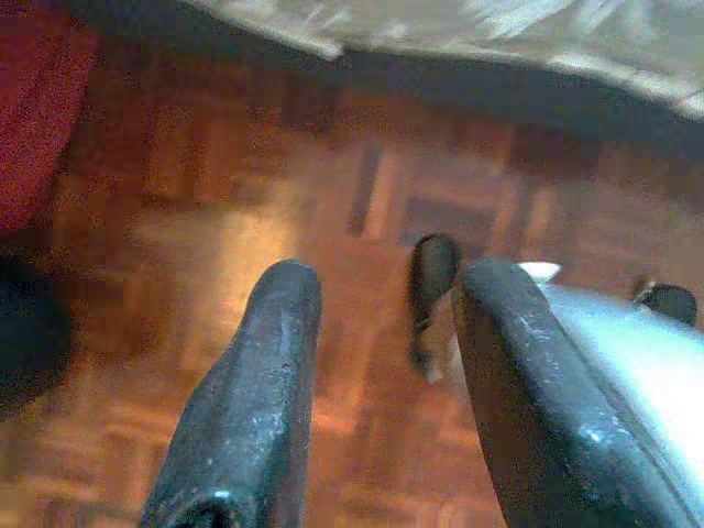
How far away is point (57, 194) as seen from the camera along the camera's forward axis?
0.66 m

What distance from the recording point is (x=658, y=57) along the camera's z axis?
0.33 metres

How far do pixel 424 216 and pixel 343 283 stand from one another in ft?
0.51

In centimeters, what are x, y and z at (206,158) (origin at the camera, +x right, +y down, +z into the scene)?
(-20.9, -15.3, 64.6)

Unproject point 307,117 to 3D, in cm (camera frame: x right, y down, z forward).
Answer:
(-6.0, -21.1, 63.7)

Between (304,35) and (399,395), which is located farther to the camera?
(399,395)

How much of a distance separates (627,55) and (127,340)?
0.71m

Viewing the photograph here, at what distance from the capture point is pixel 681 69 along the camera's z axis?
339 mm

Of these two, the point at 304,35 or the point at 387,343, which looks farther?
the point at 387,343

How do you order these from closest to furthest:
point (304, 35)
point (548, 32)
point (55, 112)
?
1. point (548, 32)
2. point (304, 35)
3. point (55, 112)

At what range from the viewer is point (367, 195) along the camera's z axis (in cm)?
64.7

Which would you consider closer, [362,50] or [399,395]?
[362,50]

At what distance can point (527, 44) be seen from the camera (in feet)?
1.13

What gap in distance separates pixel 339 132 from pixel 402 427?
451mm

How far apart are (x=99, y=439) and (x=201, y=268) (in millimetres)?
321

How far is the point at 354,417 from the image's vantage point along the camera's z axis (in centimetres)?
67.6

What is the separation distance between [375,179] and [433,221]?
4.13 inches

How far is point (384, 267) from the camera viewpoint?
0.66 metres

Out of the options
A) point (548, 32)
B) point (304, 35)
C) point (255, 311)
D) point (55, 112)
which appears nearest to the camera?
point (255, 311)

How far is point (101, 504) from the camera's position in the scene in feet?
2.32

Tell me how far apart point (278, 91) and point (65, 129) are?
31.1cm

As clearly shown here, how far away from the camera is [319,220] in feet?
2.13

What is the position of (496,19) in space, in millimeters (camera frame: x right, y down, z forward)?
(109, -180, 323)
